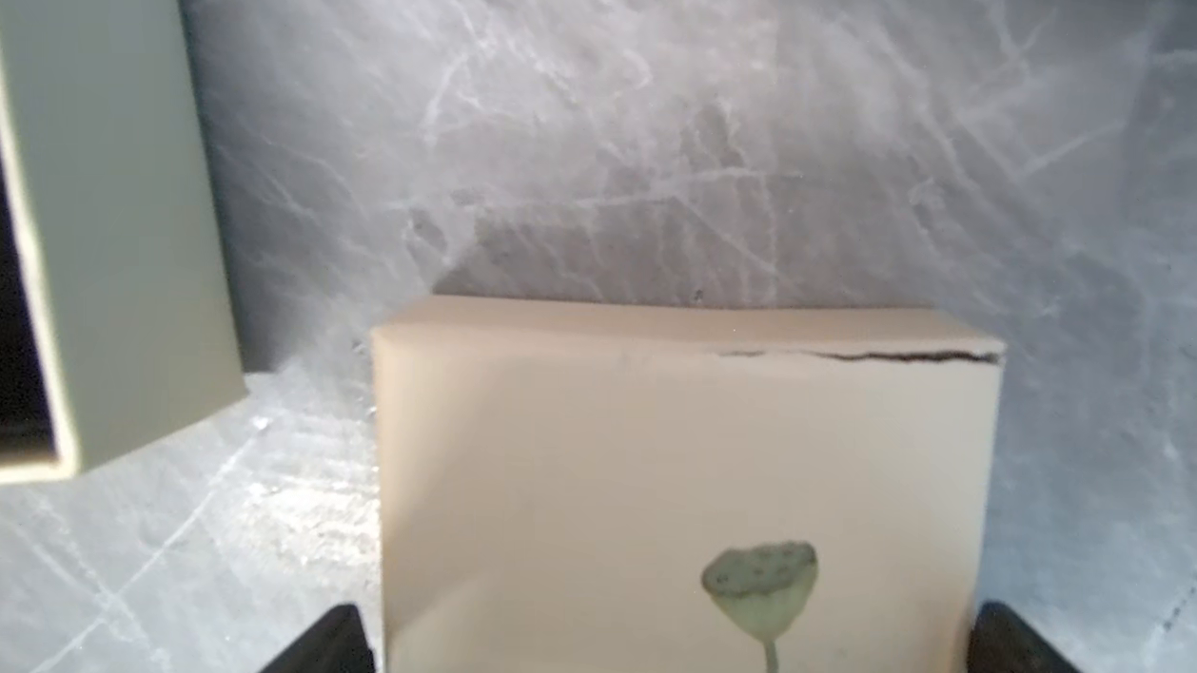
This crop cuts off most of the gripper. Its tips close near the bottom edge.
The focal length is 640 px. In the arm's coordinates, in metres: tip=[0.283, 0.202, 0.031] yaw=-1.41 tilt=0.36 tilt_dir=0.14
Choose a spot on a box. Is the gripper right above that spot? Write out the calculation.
Box: pixel (43, 302)
Spot straight below the gripper: (671, 639)
Error right in the picture ~ -0.075 m
Error up in the picture ~ 0.049 m
Picture right, in the arm's axes = (cos(yaw), sin(yaw)) = (cos(-1.41), sin(-1.41)) = (0.160, -0.987)
Picture up, in the arm's axes = (-sin(yaw), cos(yaw)) = (0.987, 0.160)
Move = error right * picture right + error up * picture up = -0.075 * (0.160, -0.987) + 0.049 * (0.987, 0.160) = (0.036, 0.082) m
Goal = tip + move = (0.283, 0.202) + (0.036, 0.082) = (0.319, 0.284) m
Distance to move = sqrt(0.036**2 + 0.082**2) = 0.090 m
Lined up (within 0.02 m)? 0.090 >= 0.02, so no
